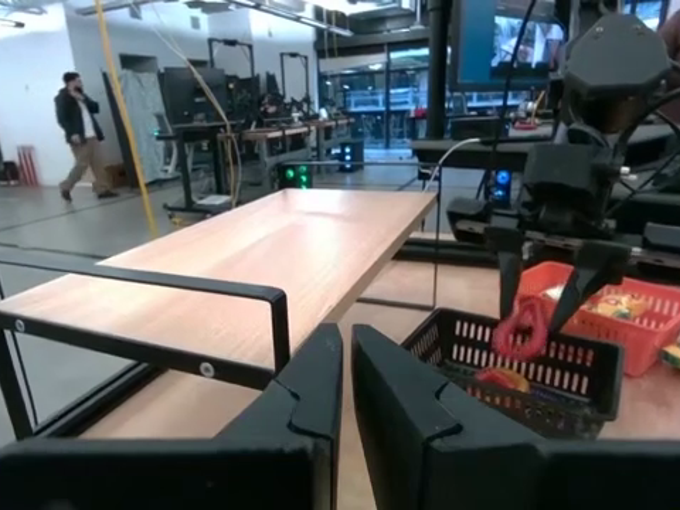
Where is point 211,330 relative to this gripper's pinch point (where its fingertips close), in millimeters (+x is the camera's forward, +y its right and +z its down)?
(116, -65, 18)

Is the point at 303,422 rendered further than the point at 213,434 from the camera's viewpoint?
No

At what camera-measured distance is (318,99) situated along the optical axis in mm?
4328

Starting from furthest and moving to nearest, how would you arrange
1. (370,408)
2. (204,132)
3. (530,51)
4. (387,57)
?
(387,57), (204,132), (530,51), (370,408)

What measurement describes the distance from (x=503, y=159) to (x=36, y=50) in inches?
195.90

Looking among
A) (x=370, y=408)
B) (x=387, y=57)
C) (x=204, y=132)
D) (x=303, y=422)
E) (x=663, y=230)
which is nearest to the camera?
(x=303, y=422)

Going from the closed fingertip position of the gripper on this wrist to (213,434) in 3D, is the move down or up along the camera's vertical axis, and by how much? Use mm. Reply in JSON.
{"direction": "down", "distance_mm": 129}

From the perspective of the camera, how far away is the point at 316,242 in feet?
1.207

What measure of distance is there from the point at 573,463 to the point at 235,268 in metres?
0.292

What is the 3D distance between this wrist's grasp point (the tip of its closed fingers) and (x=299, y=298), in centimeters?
15.6

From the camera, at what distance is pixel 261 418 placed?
63mm

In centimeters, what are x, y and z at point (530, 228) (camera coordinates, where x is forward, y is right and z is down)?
(39.3, 15.6, -2.2)

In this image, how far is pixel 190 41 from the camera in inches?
171.77

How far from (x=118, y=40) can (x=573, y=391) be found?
5.037m

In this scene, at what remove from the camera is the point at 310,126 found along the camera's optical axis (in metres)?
4.003

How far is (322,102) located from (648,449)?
178.57 inches

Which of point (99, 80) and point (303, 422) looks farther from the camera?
point (99, 80)

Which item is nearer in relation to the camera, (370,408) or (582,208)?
(370,408)

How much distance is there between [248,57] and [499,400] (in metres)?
4.586

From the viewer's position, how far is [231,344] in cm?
21.3

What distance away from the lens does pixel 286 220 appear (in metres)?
0.443

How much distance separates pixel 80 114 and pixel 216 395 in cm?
474.3

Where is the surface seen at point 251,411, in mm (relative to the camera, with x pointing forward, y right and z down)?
(65, -13, 23)

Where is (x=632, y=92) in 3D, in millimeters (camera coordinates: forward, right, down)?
(345, 208, -116)

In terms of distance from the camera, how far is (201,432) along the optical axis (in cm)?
37.4

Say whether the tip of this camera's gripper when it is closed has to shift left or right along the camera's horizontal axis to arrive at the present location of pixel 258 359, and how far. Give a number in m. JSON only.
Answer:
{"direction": "left", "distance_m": 0.037}

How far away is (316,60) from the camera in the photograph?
433.1 cm
